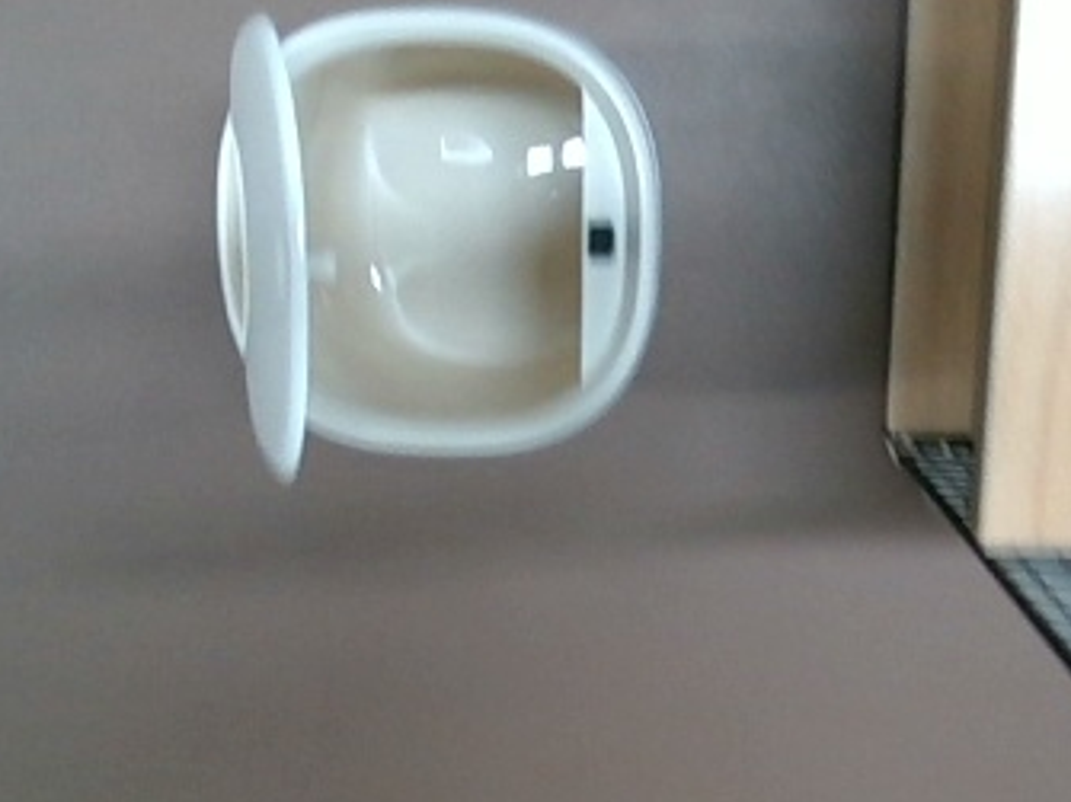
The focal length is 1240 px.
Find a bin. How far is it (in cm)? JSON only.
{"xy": [442, 231], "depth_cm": 49.6}
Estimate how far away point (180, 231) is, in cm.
50.1
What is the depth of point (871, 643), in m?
0.542
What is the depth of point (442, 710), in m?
0.549
